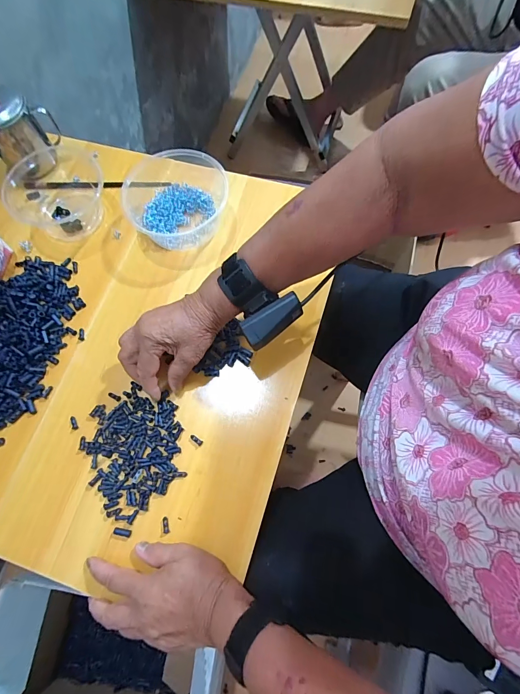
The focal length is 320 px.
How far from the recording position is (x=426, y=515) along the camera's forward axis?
0.23 m

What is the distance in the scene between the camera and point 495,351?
20.3 cm

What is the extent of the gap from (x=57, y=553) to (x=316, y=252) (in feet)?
1.41

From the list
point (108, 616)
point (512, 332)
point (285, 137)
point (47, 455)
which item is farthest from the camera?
point (285, 137)

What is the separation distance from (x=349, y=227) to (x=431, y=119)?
87mm

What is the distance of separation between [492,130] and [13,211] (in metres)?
0.60

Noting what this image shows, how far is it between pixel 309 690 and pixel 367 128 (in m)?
1.54

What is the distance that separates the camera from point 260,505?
1.150 feet

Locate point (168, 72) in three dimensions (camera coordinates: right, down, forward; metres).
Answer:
(-0.245, -0.712, 0.924)

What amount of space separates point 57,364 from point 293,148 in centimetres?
117.9

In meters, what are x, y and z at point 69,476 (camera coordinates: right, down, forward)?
(-0.230, 0.158, 0.361)

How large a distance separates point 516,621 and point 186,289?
44.3 centimetres

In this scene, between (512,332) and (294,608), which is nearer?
(512,332)

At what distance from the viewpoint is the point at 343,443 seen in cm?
85.7

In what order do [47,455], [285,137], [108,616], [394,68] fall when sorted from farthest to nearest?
[285,137]
[394,68]
[47,455]
[108,616]

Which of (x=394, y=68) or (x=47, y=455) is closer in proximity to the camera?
(x=47, y=455)

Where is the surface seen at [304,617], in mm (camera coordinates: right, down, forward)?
(48, 295, 316)

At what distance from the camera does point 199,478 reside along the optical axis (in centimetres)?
35.6

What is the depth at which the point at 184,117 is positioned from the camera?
1.05 m

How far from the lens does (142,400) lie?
1.287ft

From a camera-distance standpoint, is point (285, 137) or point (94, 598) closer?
point (94, 598)

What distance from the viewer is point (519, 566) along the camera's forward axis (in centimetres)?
16.1

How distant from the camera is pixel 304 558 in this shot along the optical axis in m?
0.34
